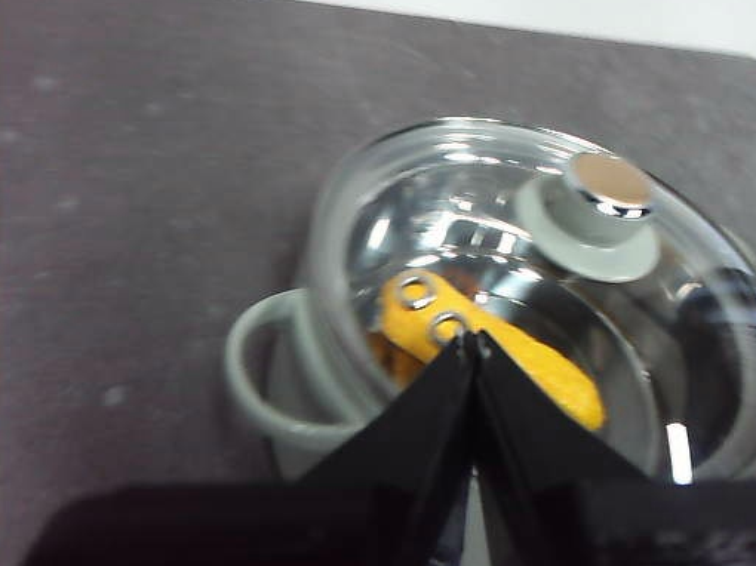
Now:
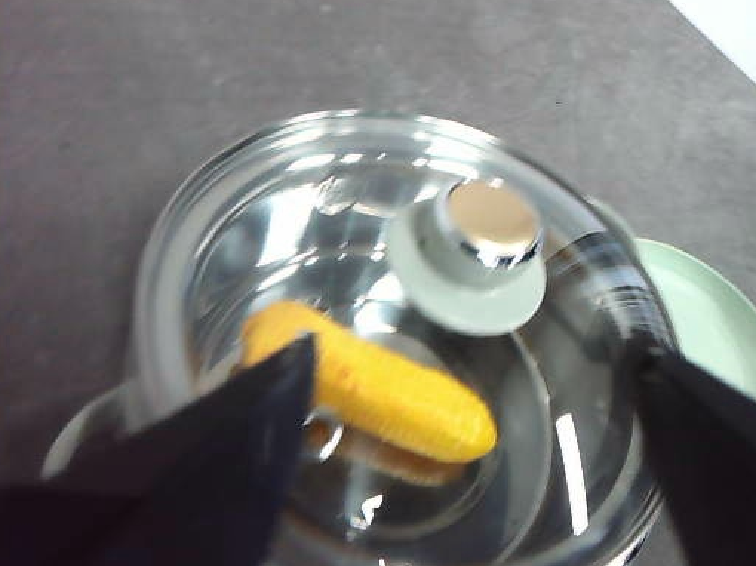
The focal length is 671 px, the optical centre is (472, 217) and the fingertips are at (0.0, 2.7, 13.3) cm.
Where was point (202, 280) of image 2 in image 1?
[358, 243]
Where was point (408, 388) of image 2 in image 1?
[522, 354]
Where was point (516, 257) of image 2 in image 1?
[631, 210]
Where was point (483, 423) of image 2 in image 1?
[591, 398]
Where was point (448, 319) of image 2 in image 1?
[568, 265]
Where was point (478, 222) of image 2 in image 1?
[599, 185]
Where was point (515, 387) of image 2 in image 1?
[621, 377]
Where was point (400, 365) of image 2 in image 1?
[516, 334]
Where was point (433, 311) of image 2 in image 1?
[555, 258]
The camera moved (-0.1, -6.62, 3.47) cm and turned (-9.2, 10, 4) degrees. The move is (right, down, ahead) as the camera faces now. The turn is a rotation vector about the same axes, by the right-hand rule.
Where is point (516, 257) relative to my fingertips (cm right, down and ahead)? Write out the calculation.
In image 1: (631, 210)
Lens distortion: small
Without the rotation = (631, 210) rotated by (9.2, -10, -4) degrees = (508, 96)
Parallax in y = 96 − 257 = -161 px
Pixels from centre = 96 − 217 = -121 px
Depth = (focal length × move down − pixels from centre × move ahead) / parallax = (671 × (-6.62) − (-121) × 3.47) / (-161) = (-4442.02 − (-419.87)) / (-161) = -4022.15 / (-161) = 25.0 cm
Right of the camera = (x − centre x) × depth / focal length = (516 − 472) × 25.0 / 671 = 1.6 cm
Down from the camera = (y − centre y) × depth / focal length = (257 − 217) × 25.0 / 671 = 1.5 cm
From the fingertips = (right, down, depth) − fingertips = (1.6, 1.5, 25.0) − (0.0, 2.7, 13.3) = (1.6, -1.2, 11.7) cm
Between the fingers? no
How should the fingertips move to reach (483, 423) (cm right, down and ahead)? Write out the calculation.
In image 1: (591, 398)
Lens distortion: small
Without the rotation = (591, 398) rotated by (9.2, -10, -4) degrees = (479, 280)
Parallax in y = 280 − 423 = -143 px
Pixels from centre = 280 − 217 = 63 px
Depth = (focal length × move down − pixels from centre × move ahead) / parallax = (671 × (-6.62) − 63 × 3.47) / (-143) = (-4442.02 − 218.61) / (-143) = -4660.63 / (-143) = 32.6 cm
Right of the camera = (x − centre x) × depth / focal length = (483 − 472) × 32.6 / 671 = 0.5 cm
Down from the camera = (y − centre y) × depth / focal length = (423 − 217) × 32.6 / 671 = 10.0 cm
From the fingertips = (right, down, depth) − fingertips = (0.5, 10.0, 32.6) − (0.0, 2.7, 13.3) = (0.5, 7.3, 19.3) cm
Between the fingers? no
